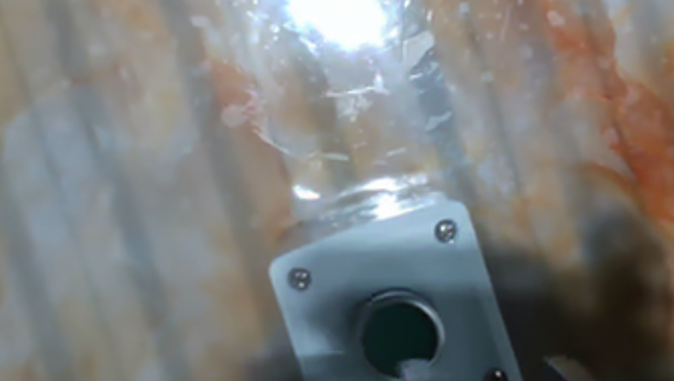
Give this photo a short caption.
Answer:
Push-button box on a shiny, marbled surface
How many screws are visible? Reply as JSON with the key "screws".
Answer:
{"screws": 3}
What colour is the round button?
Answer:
The round button is dark green.
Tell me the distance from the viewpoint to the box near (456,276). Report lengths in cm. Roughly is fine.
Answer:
30 cm
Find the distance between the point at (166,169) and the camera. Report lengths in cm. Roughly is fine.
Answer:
37 cm
